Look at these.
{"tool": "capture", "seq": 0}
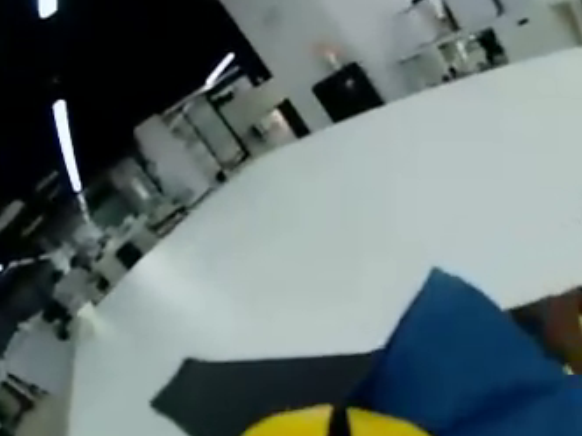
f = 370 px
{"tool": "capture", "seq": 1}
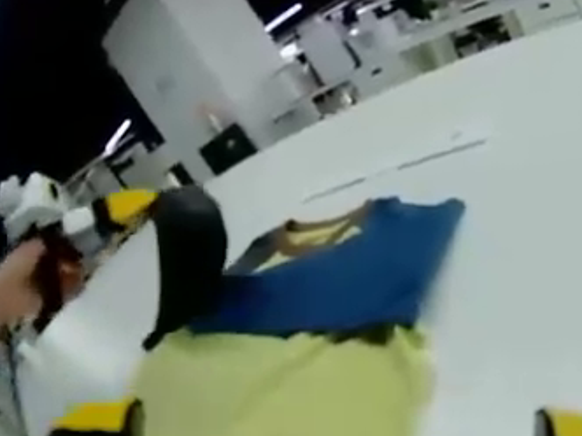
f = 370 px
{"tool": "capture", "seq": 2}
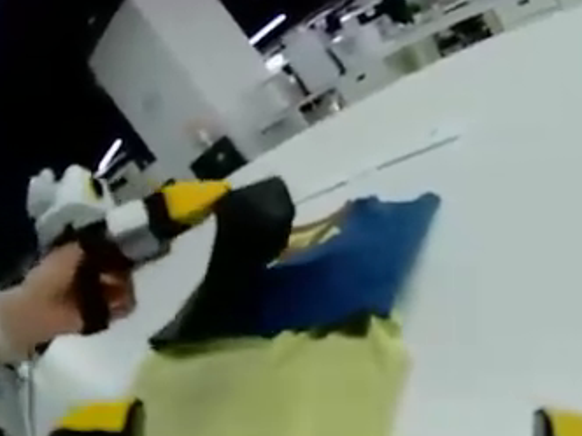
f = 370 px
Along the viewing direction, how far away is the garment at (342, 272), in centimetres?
Roughly 31 cm.
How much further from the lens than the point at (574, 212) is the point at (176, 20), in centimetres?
About 248 cm.
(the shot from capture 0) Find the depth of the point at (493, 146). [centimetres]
Roughly 43 cm.
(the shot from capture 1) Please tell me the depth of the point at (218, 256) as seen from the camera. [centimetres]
Approximately 40 cm.
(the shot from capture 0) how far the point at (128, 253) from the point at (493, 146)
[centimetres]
438 cm
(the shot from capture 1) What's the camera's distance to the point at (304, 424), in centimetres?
Looks like 20 cm.
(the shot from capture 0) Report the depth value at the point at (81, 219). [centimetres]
Close to 501 cm.
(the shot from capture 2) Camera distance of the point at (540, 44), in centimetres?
I'd estimate 52 cm.
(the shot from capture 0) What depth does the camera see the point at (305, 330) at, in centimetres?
Roughly 35 cm.
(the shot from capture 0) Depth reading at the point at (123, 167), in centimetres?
About 519 cm.
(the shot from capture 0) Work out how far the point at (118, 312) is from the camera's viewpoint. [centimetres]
Around 102 cm.
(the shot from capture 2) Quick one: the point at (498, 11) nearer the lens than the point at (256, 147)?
Yes.
